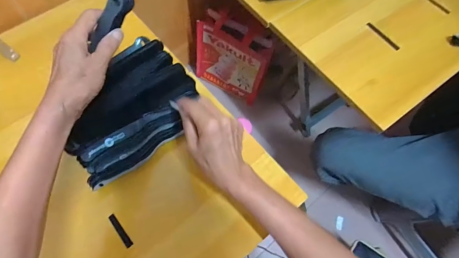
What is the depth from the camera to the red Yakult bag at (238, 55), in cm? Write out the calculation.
Edges: (196, 23), (269, 63)
Real size across the view: about 27.8 cm
Size in the image = sqrt((269 - 196)^2 + (63 - 23)^2) = 83 px
Focal length: about 280 px
Distance = focal length * real size / size in the image = 280 * 27.8 / 83 = 93.8 cm
